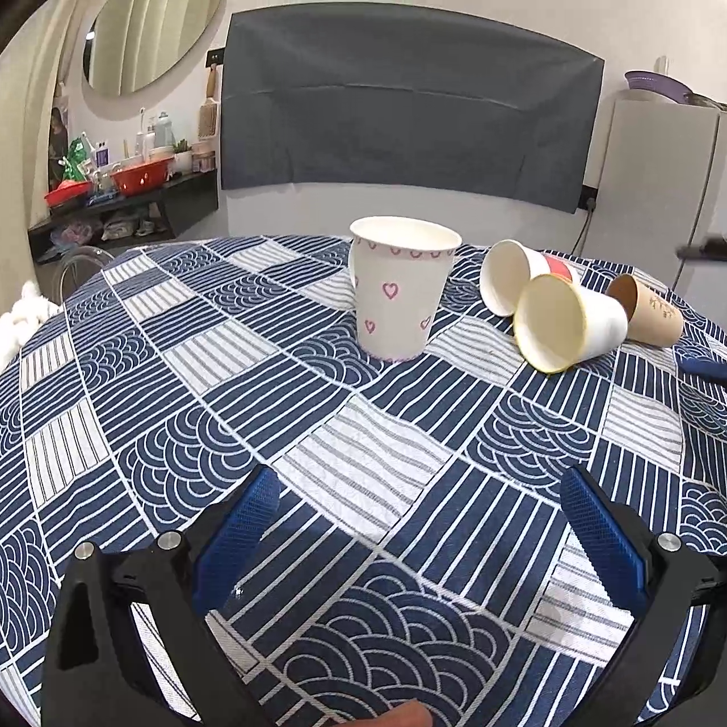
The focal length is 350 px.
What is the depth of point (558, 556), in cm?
14.4
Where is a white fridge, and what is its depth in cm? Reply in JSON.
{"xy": [685, 170], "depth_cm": 58.9}
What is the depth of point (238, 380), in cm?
21.4
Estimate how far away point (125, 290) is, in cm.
30.0
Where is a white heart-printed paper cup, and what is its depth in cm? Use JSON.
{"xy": [401, 262], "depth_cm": 19.9}
